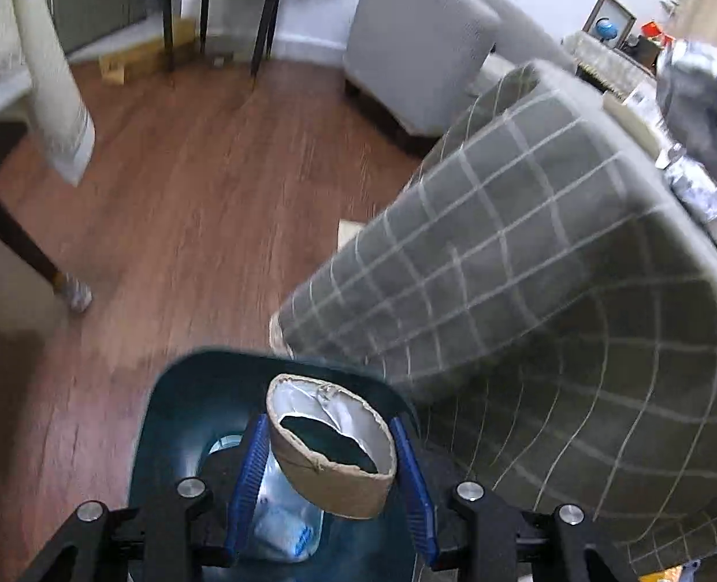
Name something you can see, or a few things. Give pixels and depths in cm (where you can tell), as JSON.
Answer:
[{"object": "brown paper cup", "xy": [332, 458]}, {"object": "teal bin", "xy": [170, 469], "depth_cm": 27.8}]

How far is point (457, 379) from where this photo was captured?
24.7 centimetres

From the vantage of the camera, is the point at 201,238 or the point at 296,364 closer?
the point at 296,364

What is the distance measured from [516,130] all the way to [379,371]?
233mm

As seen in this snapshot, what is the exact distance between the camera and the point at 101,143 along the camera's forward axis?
757mm

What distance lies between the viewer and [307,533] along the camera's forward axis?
16.02 inches

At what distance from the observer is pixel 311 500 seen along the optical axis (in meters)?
0.101

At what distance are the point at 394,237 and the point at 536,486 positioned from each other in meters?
0.200

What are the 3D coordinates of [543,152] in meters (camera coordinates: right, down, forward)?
(0.104, -0.080, 0.170)

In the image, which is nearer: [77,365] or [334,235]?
[77,365]

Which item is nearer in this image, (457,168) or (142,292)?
(457,168)

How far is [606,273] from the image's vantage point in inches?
5.84

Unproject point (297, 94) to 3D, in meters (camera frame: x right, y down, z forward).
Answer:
(-0.200, -0.705, 1.111)

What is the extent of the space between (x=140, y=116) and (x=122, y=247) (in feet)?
1.869

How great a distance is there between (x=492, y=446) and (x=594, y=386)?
0.115 meters

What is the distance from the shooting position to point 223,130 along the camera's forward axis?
89.0 cm

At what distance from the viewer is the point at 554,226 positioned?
16.4 centimetres

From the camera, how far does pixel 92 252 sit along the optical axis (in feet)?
1.879
